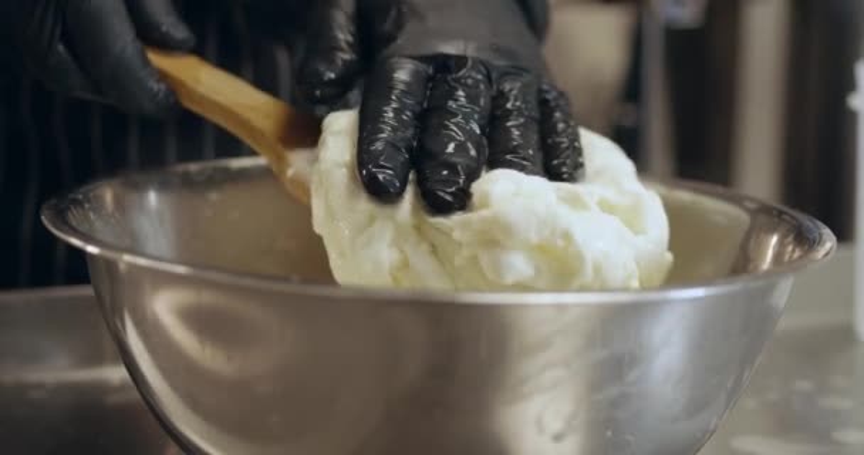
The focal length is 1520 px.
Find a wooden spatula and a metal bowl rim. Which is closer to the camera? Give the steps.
Wooden spatula: pixel (242, 113), depth ~ 81.3 cm
Metal bowl rim: pixel (451, 299), depth ~ 57.5 cm
Comparison: 57.5 < 81.3
Answer: metal bowl rim
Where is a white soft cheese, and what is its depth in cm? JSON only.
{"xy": [493, 228], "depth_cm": 67.5}
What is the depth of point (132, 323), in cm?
65.6
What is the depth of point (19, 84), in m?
0.970
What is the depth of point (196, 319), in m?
0.618
